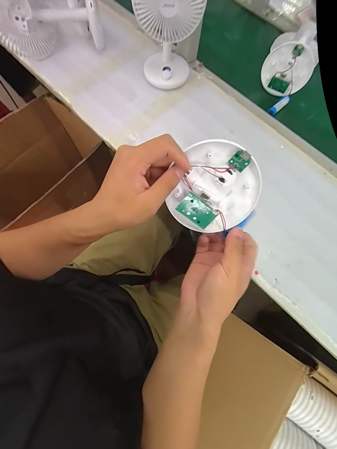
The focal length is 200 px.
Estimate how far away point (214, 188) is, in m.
0.23
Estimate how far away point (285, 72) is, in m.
0.48
